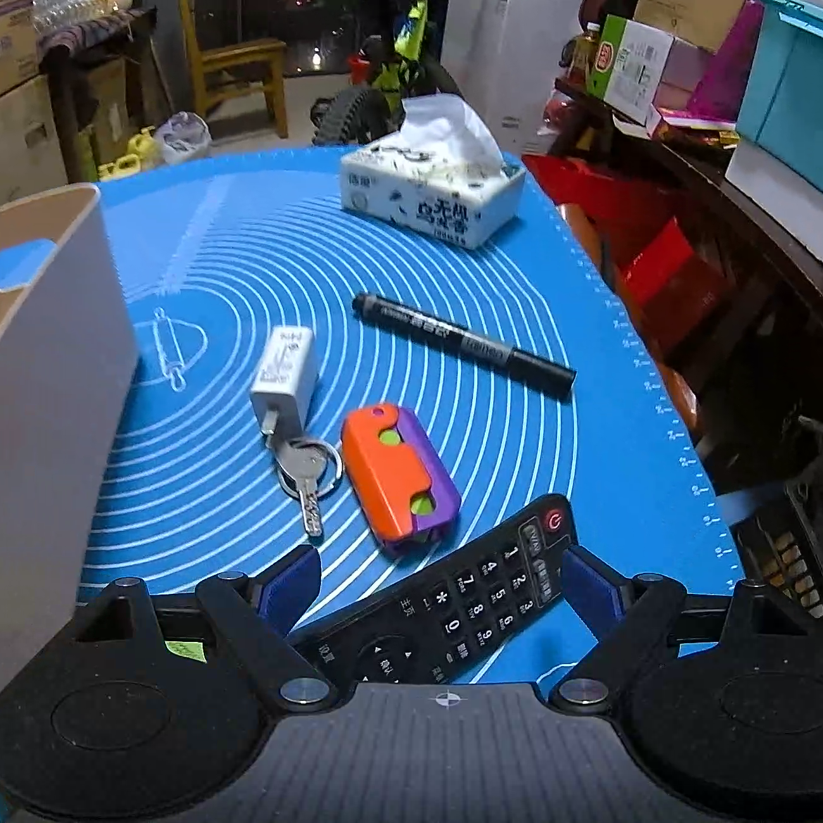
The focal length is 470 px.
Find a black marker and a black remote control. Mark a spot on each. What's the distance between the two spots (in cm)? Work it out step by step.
Black marker: at (462, 345), depth: about 27.4 cm
Black remote control: at (450, 608), depth: about 16.5 cm
Gap across the image: about 11.8 cm
Depth gap = 27.4 - 16.5 = 10.9 cm
Straight-line distance = sqrt(gap across the image^2 + depth gap^2) = sqrt(11.8^2 + 10.9^2) = 16.1 cm
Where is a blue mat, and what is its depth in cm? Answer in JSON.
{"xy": [513, 444], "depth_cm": 24.9}
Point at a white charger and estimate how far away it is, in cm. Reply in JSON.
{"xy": [285, 374], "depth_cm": 21.3}
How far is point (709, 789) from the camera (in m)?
0.036
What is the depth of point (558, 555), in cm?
19.1
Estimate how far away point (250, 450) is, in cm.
22.8
